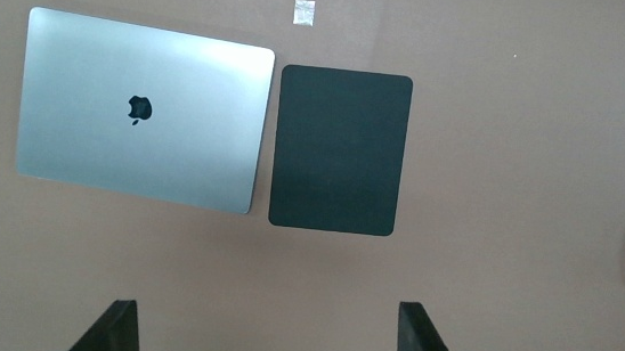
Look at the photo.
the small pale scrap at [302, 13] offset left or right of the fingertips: 17 mm right
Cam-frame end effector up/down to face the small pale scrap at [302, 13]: Up
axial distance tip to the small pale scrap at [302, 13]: 391 mm
